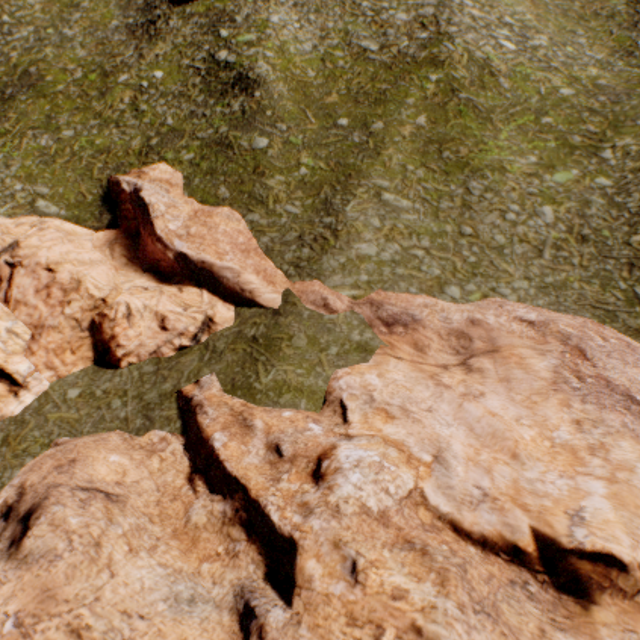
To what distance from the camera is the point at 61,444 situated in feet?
72.5

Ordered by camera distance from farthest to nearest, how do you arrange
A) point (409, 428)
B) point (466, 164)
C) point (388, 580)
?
point (466, 164) > point (409, 428) > point (388, 580)

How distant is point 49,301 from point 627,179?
118 feet

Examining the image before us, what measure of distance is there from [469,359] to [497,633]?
1327 centimetres

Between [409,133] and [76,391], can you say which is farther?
[409,133]

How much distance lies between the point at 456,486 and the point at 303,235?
1840 centimetres

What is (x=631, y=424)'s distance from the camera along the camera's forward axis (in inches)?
823

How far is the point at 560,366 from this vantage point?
76.4 ft

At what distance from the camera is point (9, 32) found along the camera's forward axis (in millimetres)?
50595

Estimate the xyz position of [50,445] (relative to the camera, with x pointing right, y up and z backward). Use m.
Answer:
(-13.73, -6.43, -23.22)

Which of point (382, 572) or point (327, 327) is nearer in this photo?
point (382, 572)

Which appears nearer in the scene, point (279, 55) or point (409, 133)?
point (409, 133)

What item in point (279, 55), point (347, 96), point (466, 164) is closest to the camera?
point (466, 164)

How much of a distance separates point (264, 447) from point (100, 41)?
47.2 metres

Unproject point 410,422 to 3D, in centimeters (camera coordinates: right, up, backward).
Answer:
(390, -457, -2104)

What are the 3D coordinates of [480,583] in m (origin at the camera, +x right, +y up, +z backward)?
(5.15, -8.54, -15.22)

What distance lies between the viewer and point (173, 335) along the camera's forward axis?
26.4 metres

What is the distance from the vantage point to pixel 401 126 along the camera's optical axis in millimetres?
37890

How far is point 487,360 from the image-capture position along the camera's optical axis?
24.1m

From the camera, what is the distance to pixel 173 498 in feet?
62.7

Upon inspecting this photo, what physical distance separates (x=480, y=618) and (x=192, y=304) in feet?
68.2

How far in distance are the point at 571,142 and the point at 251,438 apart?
30.9m

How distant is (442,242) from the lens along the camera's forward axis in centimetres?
3055
